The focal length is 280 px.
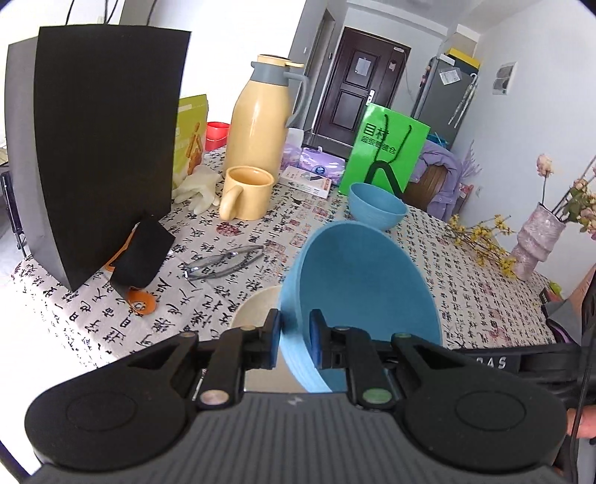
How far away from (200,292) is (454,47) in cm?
413.4

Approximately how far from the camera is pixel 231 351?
8.2cm

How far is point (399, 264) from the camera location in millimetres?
227

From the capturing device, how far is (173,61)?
30.3 cm

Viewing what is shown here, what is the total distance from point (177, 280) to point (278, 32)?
286.6 cm

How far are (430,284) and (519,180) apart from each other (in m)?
1.473

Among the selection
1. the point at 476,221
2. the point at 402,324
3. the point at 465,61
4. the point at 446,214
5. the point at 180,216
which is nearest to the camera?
the point at 402,324

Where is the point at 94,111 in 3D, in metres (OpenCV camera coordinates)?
(-0.225, -0.152, 0.221)

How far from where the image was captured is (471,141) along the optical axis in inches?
86.16

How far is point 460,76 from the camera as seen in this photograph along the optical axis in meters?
2.266

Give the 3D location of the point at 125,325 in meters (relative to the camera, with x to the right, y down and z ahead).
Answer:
(-0.206, 0.093, 0.280)

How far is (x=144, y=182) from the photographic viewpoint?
0.373m

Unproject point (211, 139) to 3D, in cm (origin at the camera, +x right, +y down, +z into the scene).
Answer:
(-91.4, -116.0, 272.2)

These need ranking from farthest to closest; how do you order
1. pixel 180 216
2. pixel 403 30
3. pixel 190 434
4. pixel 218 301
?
pixel 403 30, pixel 180 216, pixel 218 301, pixel 190 434

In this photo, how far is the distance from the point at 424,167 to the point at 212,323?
1.281 meters

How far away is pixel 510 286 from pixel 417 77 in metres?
4.532

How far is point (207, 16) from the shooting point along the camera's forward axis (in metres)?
2.169

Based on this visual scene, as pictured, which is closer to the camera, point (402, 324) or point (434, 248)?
point (402, 324)

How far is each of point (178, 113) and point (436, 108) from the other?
10.166 ft

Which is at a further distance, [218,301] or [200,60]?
[200,60]

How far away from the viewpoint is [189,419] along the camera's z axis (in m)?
0.050

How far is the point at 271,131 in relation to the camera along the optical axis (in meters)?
0.571

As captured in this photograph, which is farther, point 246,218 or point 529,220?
point 529,220
